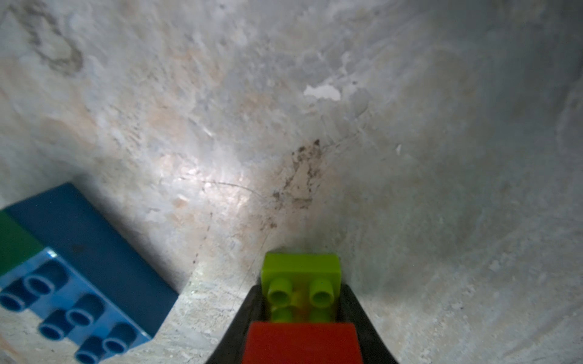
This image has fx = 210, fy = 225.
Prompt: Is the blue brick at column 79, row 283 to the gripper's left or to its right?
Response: Left.

